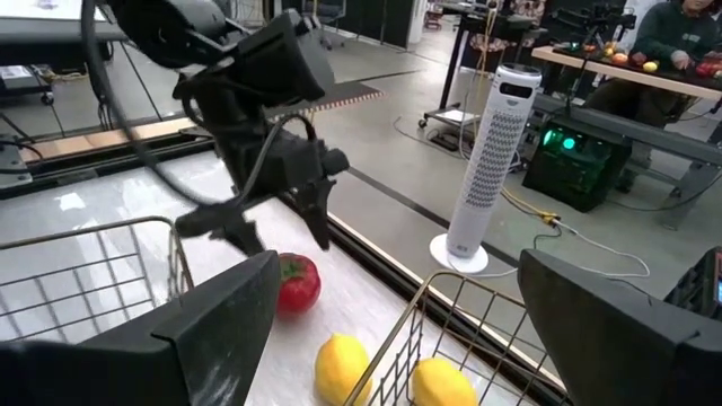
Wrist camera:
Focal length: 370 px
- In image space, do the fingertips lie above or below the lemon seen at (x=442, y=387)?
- above
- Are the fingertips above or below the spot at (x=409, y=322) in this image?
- above
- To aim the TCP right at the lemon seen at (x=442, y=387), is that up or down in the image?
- down
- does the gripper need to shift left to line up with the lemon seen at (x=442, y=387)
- no
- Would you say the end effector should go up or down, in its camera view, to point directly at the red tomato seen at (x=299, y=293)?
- down
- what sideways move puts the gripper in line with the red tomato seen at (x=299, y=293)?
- left 8.2 cm
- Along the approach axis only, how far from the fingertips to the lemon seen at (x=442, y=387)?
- 14.0 cm
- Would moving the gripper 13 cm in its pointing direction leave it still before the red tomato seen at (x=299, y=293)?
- yes
